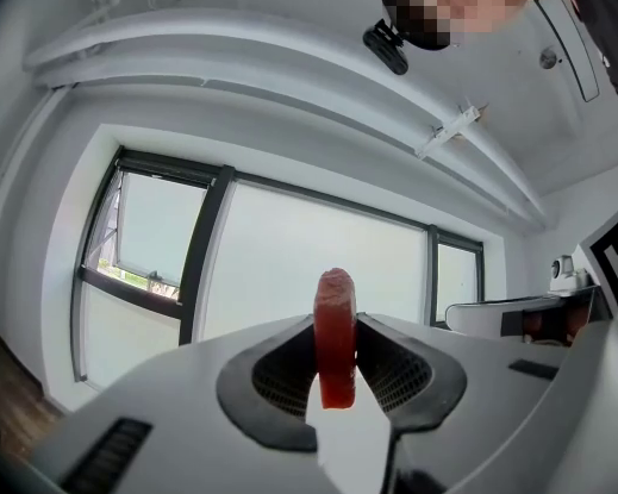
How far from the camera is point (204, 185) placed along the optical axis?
994mm

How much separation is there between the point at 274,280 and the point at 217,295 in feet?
1.12

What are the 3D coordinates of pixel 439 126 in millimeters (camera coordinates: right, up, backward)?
(668, 622, -654)

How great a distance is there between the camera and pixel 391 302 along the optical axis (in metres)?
1.22

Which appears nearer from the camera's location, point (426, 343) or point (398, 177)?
point (426, 343)

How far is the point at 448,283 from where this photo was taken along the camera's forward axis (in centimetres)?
130.8

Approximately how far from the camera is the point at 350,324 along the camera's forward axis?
8.5 centimetres

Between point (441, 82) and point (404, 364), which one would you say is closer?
point (404, 364)

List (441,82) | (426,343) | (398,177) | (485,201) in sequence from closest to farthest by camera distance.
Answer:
1. (426,343)
2. (441,82)
3. (398,177)
4. (485,201)

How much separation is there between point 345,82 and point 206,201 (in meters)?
0.94

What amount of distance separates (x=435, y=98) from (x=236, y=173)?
1134 millimetres

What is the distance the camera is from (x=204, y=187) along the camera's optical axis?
39.40 inches

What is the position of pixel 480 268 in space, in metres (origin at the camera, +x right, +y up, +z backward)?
(1.765, -0.281, -1.383)

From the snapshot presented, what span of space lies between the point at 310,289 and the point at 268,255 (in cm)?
32.8

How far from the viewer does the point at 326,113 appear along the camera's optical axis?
75.7 centimetres

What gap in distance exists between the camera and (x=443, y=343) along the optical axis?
0.06m

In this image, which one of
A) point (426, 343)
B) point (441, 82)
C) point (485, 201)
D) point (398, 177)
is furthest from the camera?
point (485, 201)

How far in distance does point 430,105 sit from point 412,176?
21.03 inches

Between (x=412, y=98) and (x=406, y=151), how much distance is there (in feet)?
1.21

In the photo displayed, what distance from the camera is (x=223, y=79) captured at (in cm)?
57.4

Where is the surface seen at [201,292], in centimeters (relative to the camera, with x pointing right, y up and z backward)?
(-58.5, -25.3, -93.2)

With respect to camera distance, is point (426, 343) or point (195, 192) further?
point (195, 192)

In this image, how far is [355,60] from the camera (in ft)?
1.41
